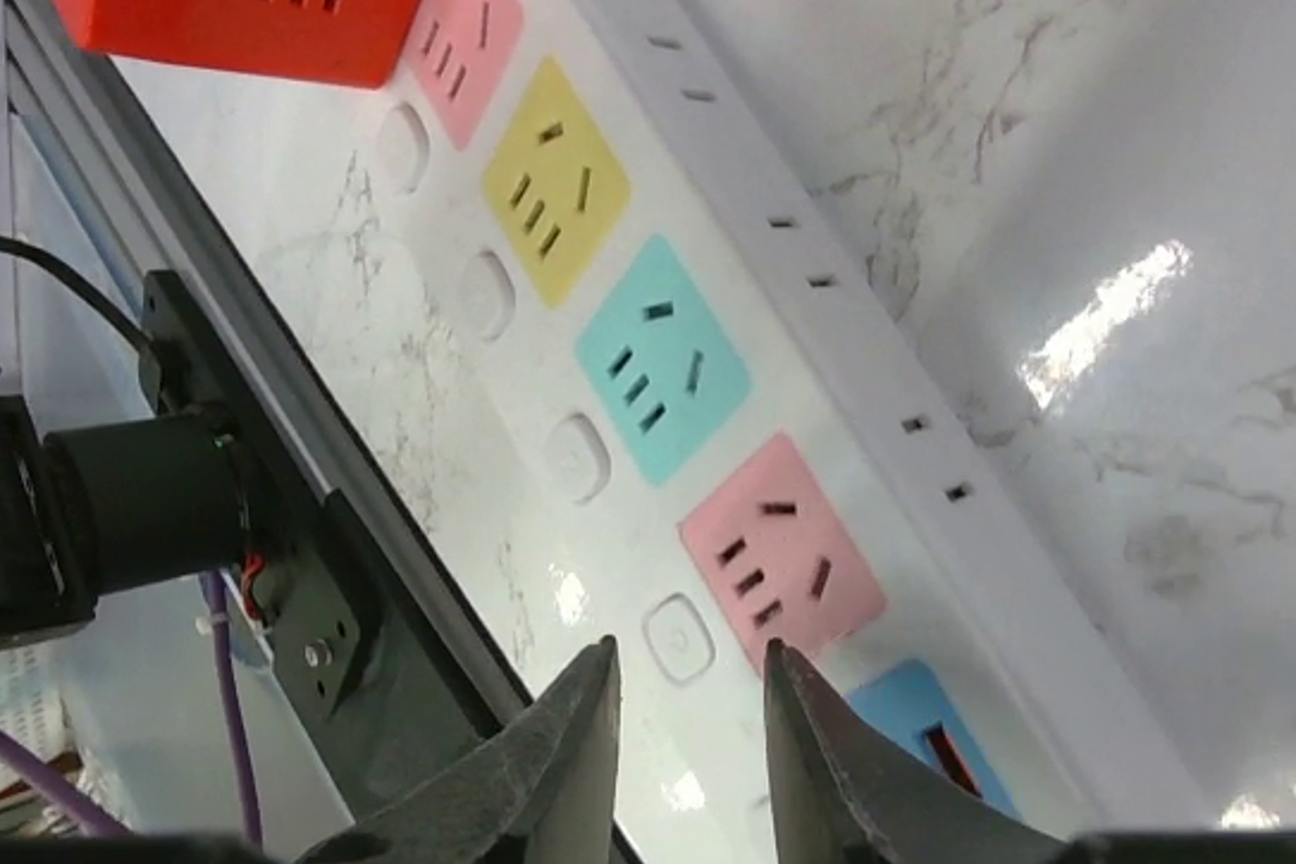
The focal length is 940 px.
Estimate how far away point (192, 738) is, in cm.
53.2
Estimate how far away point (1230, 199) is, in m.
0.127
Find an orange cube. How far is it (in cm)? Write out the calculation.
Pixel: (254, 10)
Opposite edges: (65, 26), (411, 26)
Size in the image = 411 - 65 = 346 px
Real size ~ 6.2 cm
Depth = focal length * real size / size in the image = 940 * 6.2 / 346 = 16.8 cm
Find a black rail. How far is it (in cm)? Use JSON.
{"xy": [373, 655], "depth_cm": 33.9}
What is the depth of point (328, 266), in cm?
30.6
